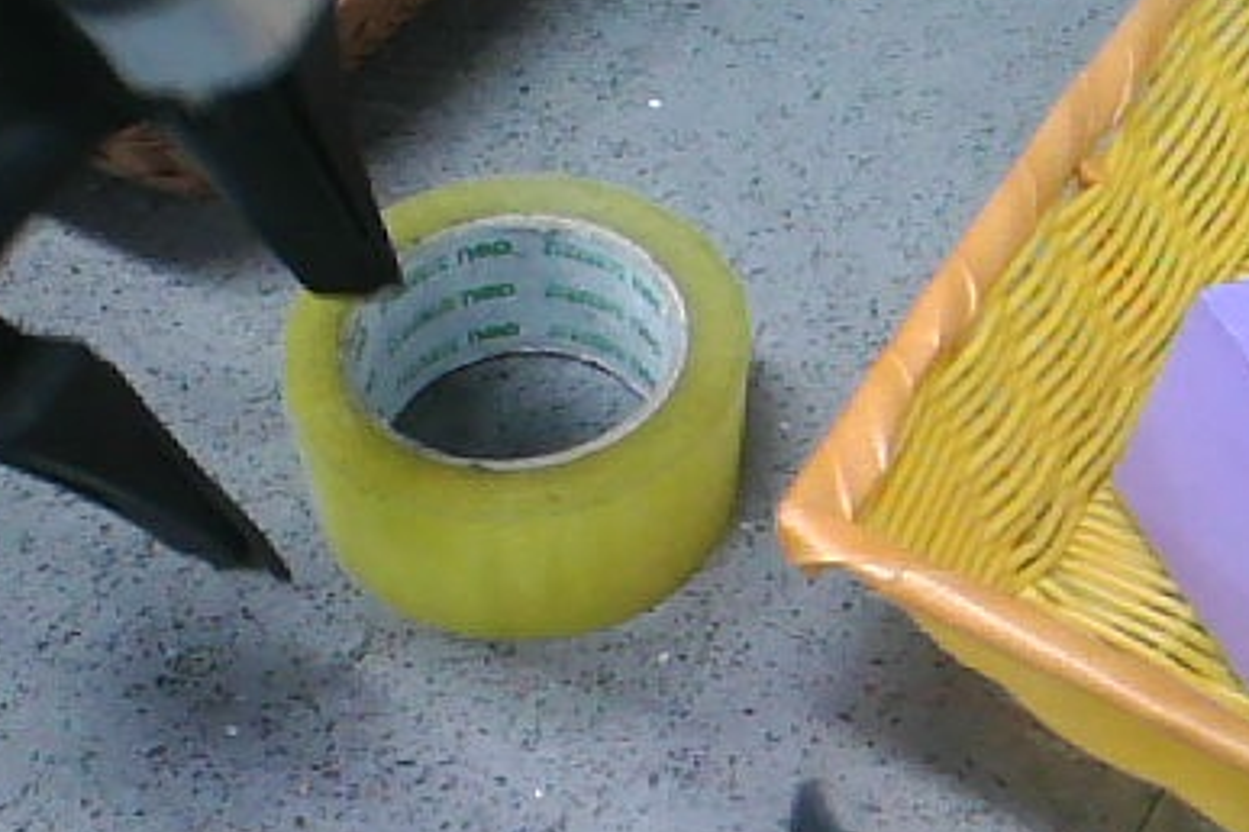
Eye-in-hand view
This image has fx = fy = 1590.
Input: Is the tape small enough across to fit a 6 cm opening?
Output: no
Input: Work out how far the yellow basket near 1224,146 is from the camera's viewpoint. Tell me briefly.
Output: From the lens, the yellow basket near 1224,146 is about 41 cm away.
